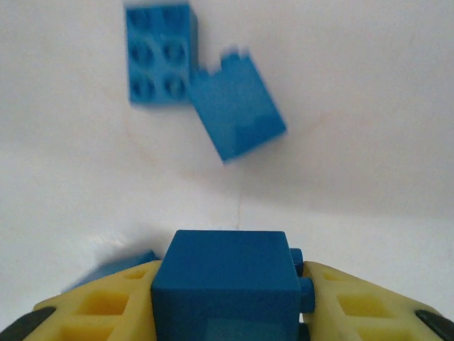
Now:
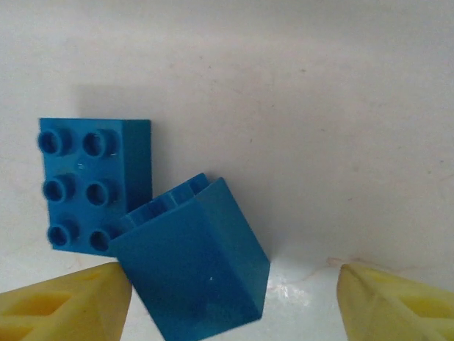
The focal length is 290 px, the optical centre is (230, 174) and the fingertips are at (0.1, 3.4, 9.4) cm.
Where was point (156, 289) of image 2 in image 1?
[215, 119]
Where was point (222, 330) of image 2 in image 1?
[255, 144]
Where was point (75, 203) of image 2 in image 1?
[151, 64]
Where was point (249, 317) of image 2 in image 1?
[275, 131]
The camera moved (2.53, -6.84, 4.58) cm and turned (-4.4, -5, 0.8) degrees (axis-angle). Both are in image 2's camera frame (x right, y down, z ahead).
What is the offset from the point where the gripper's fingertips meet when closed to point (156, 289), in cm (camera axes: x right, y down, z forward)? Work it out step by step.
Match in image 1: (215, 119)
Lens distortion: small
With the camera's turn undone = (215, 119) rotated by (4.4, 5, -0.8) degrees = (239, 96)
Parallax in y = 96 - 289 = -193 px
Pixels from centre = 96 - 174 = -78 px
Depth = (focal length × move down - pixels from centre × move ahead) / parallax = (290 × (-6.84) - (-78) × 4.58) / (-193) = (-1983.6 - (-357.24)) / (-193) = -1626.36 / (-193) = 8.4 cm
Right of the camera = (x - centre x) × depth / focal length = (156 - 230) × 8.4 / 290 = -2.1 cm
Down from the camera = (y - centre y) × depth / focal length = (289 - 174) × 8.4 / 290 = 3.3 cm
From the fingertips = (right, down, depth) - fingertips = (-2.1, 3.3, 8.4) - (0.1, 3.4, 9.4) = (-2.2, -0.1, -1.0) cm
Would closing now pinch that exact spot? maybe
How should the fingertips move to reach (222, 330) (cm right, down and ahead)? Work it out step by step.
Match in image 1: (255, 144)
Lens distortion: small
With the camera's turn undone = (255, 144) rotated by (4.4, 5, -0.8) degrees = (281, 120)
Parallax in y = 120 - 330 = -210 px
Pixels from centre = 120 - 174 = -54 px
Depth = (focal length × move down - pixels from centre × move ahead) / parallax = (290 × (-6.84) - (-54) × 4.58) / (-210) = (-1983.6 - (-247.32)) / (-210) = -1736.28 / (-210) = 8.3 cm
Right of the camera = (x - centre x) × depth / focal length = (222 - 230) × 8.3 / 290 = -0.2 cm
Down from the camera = (y - centre y) × depth / focal length = (330 - 174) × 8.3 / 290 = 4.5 cm
From the fingertips = (right, down, depth) - fingertips = (-0.2, 4.5, 8.3) - (0.1, 3.4, 9.4) = (-0.3, 1.1, -1.1) cm
Would closing now pinch that exact spot? yes
